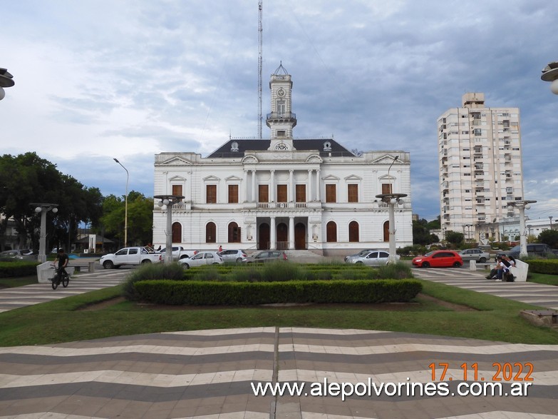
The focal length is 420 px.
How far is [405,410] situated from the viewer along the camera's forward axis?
5.13 meters

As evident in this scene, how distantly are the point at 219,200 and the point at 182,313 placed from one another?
133ft

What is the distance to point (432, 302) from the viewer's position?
45.5ft

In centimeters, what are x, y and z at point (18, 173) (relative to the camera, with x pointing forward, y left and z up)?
(4306, 2646, 369)

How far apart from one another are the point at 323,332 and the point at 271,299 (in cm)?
406

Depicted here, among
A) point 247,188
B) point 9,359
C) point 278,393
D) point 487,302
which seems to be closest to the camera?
point 278,393

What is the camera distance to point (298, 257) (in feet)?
140

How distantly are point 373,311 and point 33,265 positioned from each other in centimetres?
1950

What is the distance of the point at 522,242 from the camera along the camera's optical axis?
26.5 m

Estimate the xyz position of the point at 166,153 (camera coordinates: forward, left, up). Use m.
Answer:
(51.00, 13.53, 6.68)

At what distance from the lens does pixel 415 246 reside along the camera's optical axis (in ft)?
156

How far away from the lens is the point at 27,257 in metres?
34.9

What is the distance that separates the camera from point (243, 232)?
49312mm

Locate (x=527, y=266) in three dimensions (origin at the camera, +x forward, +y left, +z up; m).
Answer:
(20.84, -12.21, -2.80)

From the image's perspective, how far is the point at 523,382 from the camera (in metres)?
6.02

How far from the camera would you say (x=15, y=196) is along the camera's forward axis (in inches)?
1684

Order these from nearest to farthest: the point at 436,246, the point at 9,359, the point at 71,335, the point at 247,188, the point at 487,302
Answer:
the point at 9,359 < the point at 71,335 < the point at 487,302 < the point at 247,188 < the point at 436,246

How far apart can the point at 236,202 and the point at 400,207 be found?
19.4m

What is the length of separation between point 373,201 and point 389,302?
37.5 metres

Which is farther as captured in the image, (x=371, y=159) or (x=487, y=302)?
(x=371, y=159)

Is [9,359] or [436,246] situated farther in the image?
[436,246]

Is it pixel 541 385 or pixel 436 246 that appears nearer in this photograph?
pixel 541 385

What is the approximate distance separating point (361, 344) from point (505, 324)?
3736 millimetres
